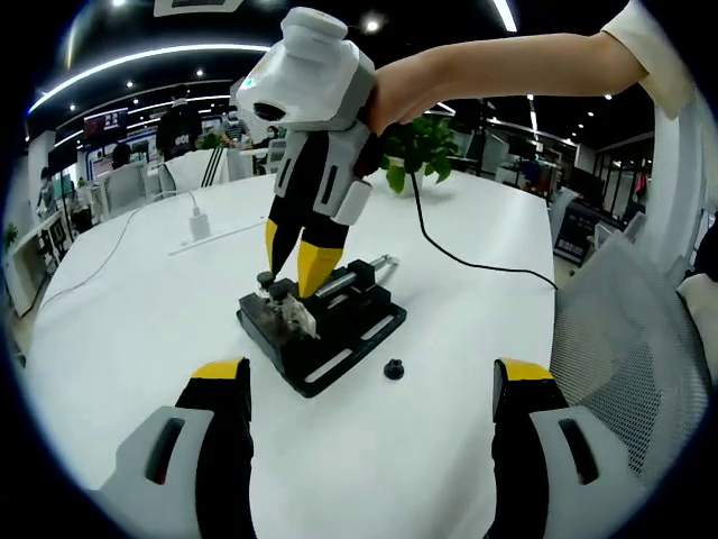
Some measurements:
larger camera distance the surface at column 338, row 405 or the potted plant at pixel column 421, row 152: The potted plant at pixel column 421, row 152.
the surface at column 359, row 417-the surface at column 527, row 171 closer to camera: The surface at column 359, row 417.
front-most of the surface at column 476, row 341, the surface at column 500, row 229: The surface at column 476, row 341.
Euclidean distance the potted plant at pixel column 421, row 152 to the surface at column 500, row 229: 33.9 centimeters.
